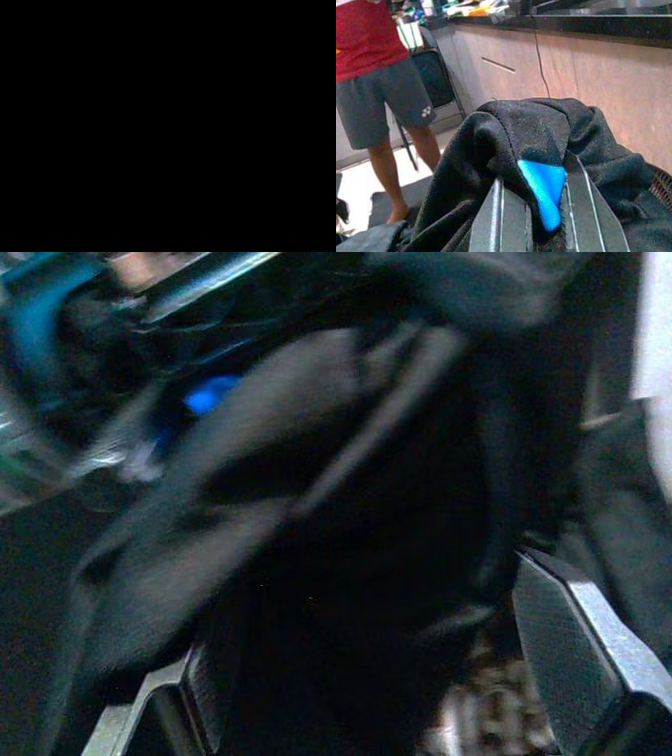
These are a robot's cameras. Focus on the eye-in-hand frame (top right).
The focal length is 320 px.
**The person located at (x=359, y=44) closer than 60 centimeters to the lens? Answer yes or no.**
no

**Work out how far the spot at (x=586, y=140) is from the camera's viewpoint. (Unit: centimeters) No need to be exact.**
approx. 11 centimeters

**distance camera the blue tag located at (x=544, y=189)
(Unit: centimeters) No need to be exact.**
approx. 8 centimeters

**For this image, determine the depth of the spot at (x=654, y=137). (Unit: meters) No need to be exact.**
approx. 0.68 meters

